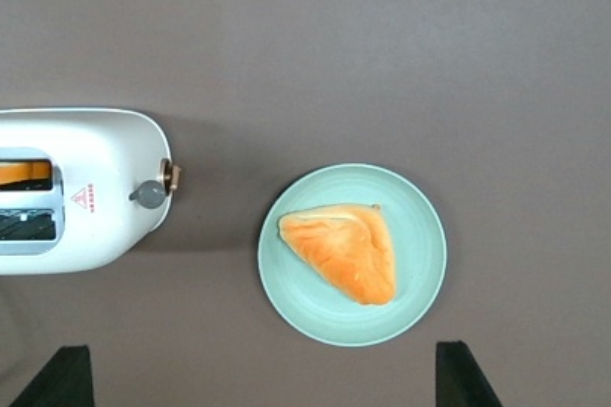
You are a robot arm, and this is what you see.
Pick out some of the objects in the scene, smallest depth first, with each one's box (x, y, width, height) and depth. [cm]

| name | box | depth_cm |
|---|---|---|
| bread slice | [278, 204, 118, 100] | 59.6 |
| light green plate | [259, 163, 187, 183] | 63.9 |

